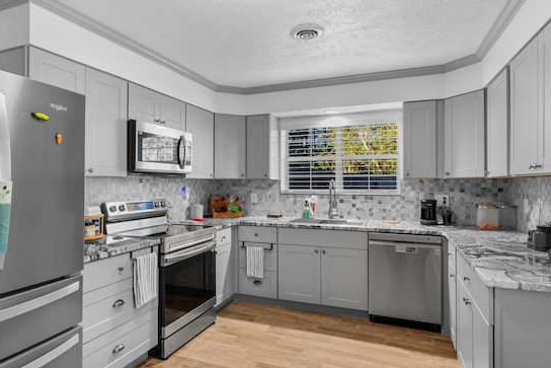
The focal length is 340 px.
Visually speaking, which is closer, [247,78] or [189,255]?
[189,255]

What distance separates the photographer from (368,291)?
3.39 m

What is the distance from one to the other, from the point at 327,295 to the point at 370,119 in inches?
82.9

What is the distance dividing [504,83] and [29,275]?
3198mm

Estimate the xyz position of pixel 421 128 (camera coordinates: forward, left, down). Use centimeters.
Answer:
(362, -151, -58)

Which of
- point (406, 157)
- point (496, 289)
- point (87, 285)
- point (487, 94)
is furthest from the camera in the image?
point (406, 157)

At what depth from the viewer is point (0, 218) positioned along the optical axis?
1.37 m

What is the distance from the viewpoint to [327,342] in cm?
294

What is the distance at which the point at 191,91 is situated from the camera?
370 centimetres

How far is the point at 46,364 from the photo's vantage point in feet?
5.28

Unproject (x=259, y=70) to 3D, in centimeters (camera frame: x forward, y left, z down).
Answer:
(360, 17, -119)

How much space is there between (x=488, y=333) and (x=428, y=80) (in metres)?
2.70

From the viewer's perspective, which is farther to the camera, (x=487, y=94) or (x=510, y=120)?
(x=487, y=94)

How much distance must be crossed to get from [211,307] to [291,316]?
83 centimetres

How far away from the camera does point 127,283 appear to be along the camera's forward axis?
7.51ft

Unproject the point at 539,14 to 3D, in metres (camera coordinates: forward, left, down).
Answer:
(2.00, -1.48, -0.95)

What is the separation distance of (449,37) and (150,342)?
131 inches

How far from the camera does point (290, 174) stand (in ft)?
15.0

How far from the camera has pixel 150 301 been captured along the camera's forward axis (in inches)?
99.1

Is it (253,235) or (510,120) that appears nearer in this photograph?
(510,120)

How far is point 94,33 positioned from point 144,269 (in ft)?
5.78

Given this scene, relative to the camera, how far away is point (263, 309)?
12.0 ft

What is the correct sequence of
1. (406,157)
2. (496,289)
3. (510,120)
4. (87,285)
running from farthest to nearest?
(406,157)
(510,120)
(87,285)
(496,289)
